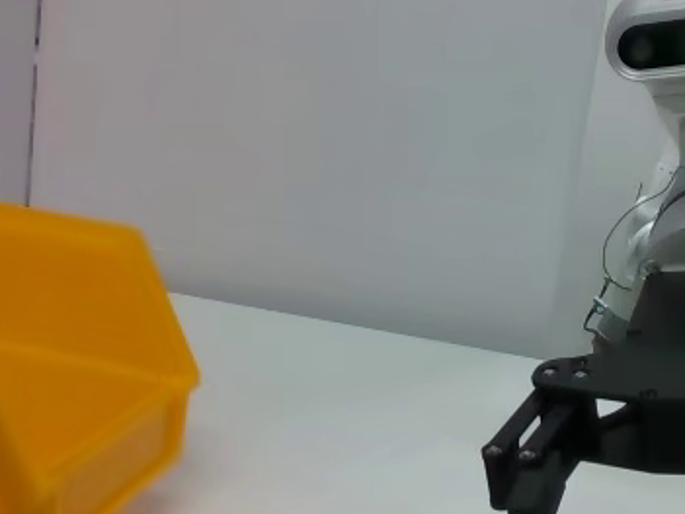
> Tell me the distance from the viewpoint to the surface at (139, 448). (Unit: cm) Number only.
48.4
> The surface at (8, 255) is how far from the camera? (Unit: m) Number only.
0.531
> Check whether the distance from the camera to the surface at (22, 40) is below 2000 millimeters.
yes
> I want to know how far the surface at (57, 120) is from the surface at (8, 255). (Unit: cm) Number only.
39.4
